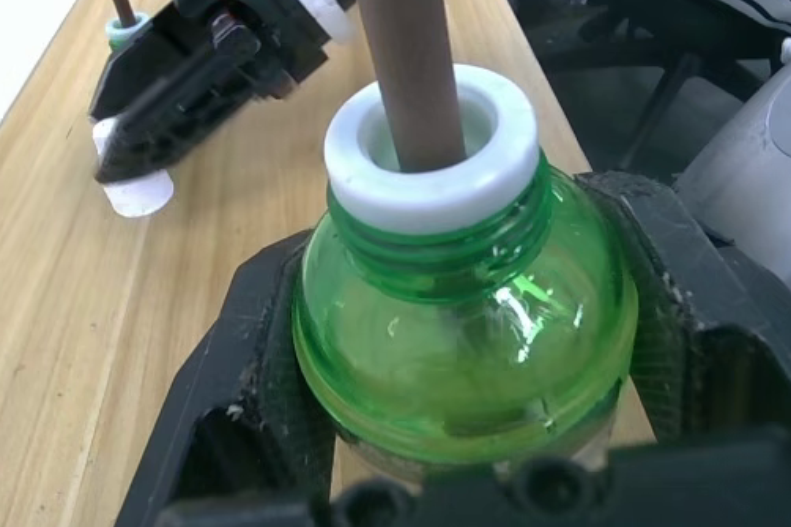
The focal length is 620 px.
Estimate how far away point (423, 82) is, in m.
0.063
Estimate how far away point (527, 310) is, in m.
0.070
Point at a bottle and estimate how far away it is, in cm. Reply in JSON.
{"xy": [464, 311], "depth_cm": 6.9}
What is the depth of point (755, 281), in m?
0.066
